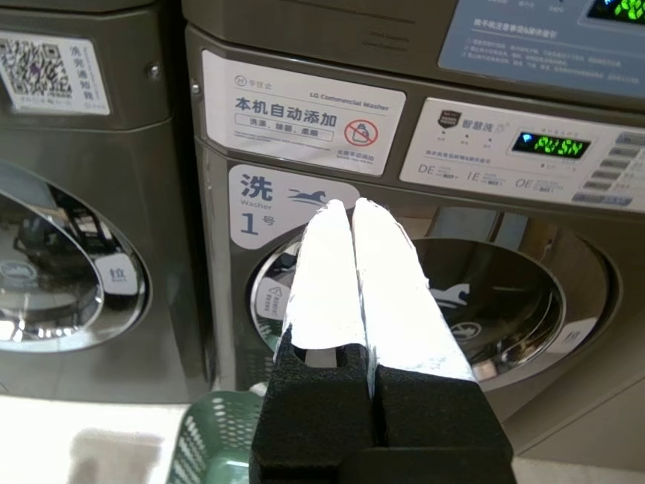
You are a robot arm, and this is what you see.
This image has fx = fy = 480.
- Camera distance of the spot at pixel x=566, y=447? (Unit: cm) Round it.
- Roughly 120 centimeters.
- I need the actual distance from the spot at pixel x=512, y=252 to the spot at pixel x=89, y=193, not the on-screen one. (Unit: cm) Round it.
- The distance is about 55 centimeters.
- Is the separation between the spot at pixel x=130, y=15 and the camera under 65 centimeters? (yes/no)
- Yes.
